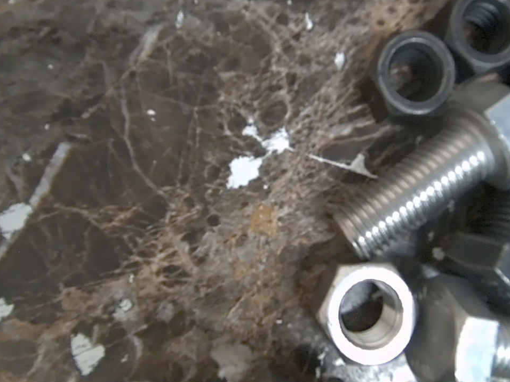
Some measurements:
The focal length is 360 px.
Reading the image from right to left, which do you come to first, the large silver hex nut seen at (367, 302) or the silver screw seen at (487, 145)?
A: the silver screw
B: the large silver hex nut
A
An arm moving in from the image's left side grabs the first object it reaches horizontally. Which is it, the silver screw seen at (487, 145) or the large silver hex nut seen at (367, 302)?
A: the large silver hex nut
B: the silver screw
A
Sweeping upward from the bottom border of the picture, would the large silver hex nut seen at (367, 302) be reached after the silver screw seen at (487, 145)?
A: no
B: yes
A
